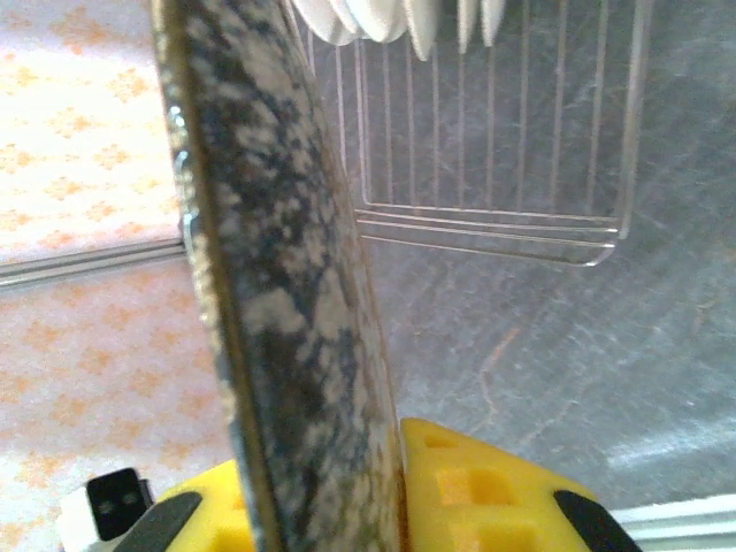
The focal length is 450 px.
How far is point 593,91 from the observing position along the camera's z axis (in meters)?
0.358

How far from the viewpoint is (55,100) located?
0.555m

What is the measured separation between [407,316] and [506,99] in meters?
0.267

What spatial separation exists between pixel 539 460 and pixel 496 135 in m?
0.334

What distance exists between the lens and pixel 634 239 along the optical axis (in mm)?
362

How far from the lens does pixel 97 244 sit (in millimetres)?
862

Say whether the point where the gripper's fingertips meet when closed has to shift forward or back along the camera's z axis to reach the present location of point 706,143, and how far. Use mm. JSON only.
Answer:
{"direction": "forward", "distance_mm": 223}

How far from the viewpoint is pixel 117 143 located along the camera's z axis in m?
0.666

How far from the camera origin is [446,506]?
0.060 metres

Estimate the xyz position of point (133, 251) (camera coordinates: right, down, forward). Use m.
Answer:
(-0.492, -0.043, 0.922)

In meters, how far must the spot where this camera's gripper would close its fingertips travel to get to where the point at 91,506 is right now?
0.295

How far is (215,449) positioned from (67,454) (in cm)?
23.7

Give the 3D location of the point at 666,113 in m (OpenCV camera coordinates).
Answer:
(0.217, -0.117, 0.328)

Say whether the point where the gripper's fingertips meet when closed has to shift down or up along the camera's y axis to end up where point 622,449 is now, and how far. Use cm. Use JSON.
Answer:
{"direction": "down", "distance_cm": 12.5}

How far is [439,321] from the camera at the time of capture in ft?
1.700

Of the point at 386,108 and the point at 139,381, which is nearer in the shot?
the point at 386,108

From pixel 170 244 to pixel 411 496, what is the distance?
101.9 centimetres

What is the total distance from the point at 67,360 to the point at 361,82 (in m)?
0.695

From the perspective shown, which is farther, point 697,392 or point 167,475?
point 167,475

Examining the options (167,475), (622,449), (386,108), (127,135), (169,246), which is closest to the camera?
(622,449)

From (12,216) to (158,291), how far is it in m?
0.297

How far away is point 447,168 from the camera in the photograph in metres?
0.466

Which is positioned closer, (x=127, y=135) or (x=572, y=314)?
(x=572, y=314)

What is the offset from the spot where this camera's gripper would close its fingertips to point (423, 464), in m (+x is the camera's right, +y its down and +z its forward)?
(0.008, -0.005, -0.022)

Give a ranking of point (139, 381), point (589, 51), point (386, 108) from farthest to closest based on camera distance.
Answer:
point (139, 381)
point (386, 108)
point (589, 51)

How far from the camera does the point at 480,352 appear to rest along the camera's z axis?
1.602 feet

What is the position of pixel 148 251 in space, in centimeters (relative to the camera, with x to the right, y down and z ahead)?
(-47.1, -4.4, 94.2)
